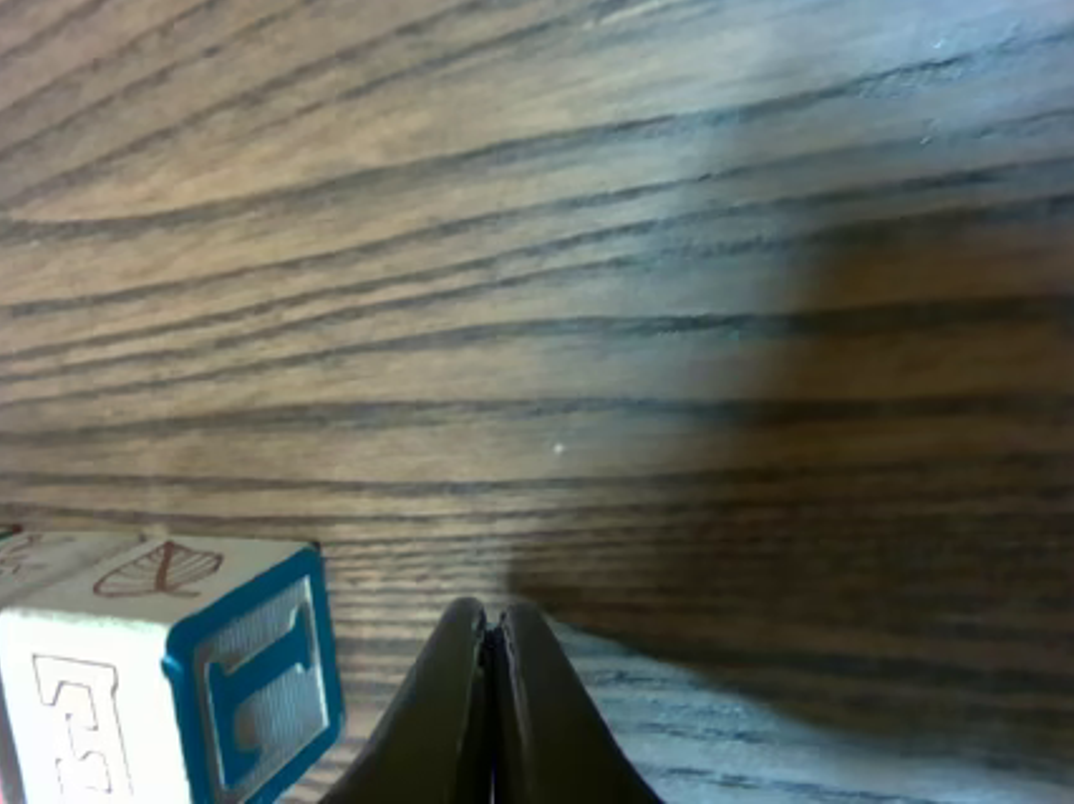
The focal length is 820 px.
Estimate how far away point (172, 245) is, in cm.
12.2
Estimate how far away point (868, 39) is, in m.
0.081
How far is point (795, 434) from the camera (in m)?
0.090
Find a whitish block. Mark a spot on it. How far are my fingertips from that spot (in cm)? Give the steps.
Where the fingertips would meet: pixel (487, 647), depth: about 9.5 cm
Whitish block: pixel (170, 669), depth: about 9.4 cm
Forward = object depth - fingertip depth = 9.4 - 9.5 = -0.1 cm
Right of the fingertips: about -3.7 cm
Down from the fingertips: about 0.2 cm
Total distance = sqrt(forward^2 + right^2 + down^2) = sqrt((-0.1)^2 + (-3.7)^2 + 0.2^2) = 3.7 cm
